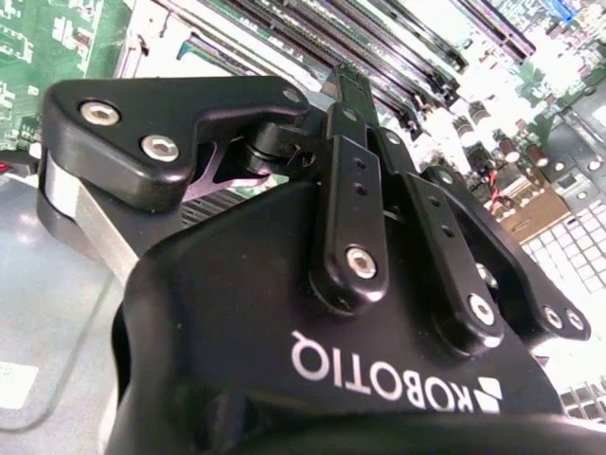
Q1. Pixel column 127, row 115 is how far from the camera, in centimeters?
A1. 7.3 cm.

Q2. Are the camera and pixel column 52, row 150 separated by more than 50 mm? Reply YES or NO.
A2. YES.

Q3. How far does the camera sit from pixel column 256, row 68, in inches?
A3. 6.4 in.

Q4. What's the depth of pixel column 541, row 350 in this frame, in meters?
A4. 0.083 m.

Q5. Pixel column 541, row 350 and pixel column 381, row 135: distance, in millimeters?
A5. 70 mm.

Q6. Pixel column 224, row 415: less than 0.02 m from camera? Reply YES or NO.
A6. NO.

